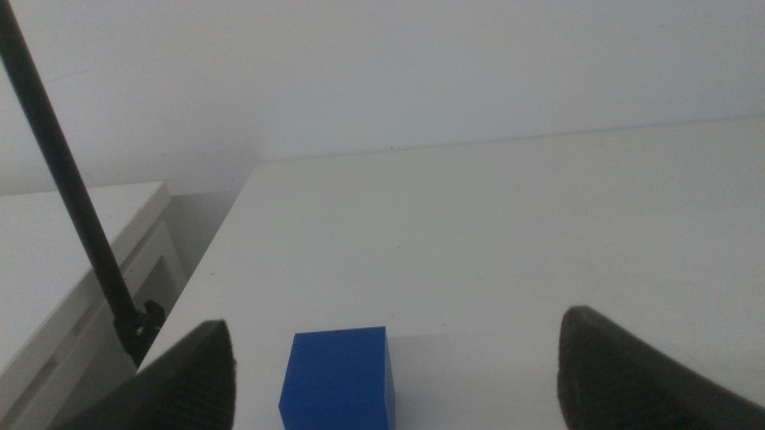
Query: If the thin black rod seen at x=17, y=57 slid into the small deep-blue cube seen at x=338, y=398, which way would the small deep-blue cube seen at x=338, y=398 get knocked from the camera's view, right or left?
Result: Right.
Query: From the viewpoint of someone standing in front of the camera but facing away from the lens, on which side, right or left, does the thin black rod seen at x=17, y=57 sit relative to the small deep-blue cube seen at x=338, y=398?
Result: Left.
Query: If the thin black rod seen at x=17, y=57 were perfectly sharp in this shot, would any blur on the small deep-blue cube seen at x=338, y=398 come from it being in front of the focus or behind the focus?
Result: In front of the focus.
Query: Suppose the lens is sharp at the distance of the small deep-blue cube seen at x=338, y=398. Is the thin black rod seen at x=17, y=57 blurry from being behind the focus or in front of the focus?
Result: Behind the focus.
